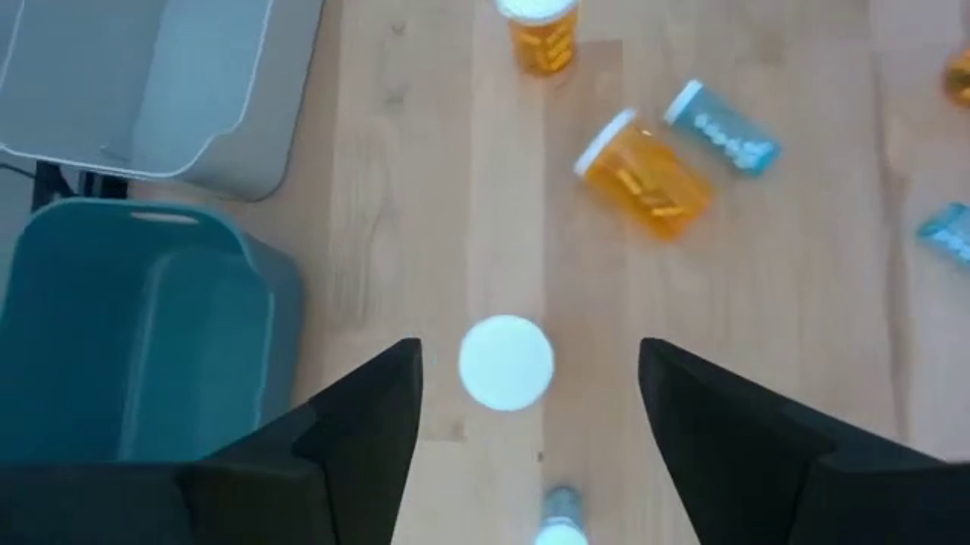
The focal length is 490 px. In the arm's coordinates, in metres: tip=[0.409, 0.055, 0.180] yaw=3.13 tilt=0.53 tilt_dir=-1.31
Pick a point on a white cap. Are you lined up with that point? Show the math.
White cap: at (506, 364)
Spot straight below the gripper: (552, 359)
Error right in the image ≈ -0.021 m
Error up in the image ≈ -0.002 m
Image right, in the arm's axes = (cos(yaw), sin(yaw)) = (cos(3.13), sin(3.13)) = (-1.000, 0.012)
Image up, in the arm's axes = (-sin(yaw), cos(yaw)) = (-0.012, -1.000)
Move = error right * image right + error up * image up = -0.021 * (-1.000, 0.012) + (-0.002) * (-0.012, -1.000) = (0.021, 0.002) m
New position = tip + move = (0.409, 0.055) + (0.021, 0.002) = (0.430, 0.057) m
Distance to move = sqrt(0.021^2 + 0.002^2) = 0.021 m
Lined up (within 0.02 m)? 0.021 >= 0.02, so no
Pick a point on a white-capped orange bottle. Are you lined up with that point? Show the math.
White-capped orange bottle: at (540, 29)
Spot straight below the gripper: (552, 359)
Error right in the image ≈ -0.003 m
Error up in the image ≈ 0.171 m
Image right, in the arm's axes = (cos(yaw), sin(yaw)) = (cos(3.13), sin(3.13)) = (-1.000, 0.012)
Image up, in the arm's axes = (-sin(yaw), cos(yaw)) = (-0.012, -1.000)
Move = error right * image right + error up * image up = -0.003 * (-1.000, 0.012) + 0.171 * (-0.012, -1.000) = (0.001, -0.171) m
New position = tip + move = (0.409, 0.055) + (0.001, -0.171) = (0.410, -0.116) m
Distance to move = sqrt(0.001^2 + (-0.171)^2) = 0.171 m
Lined up (within 0.02 m)? 0.171 >= 0.02, so no
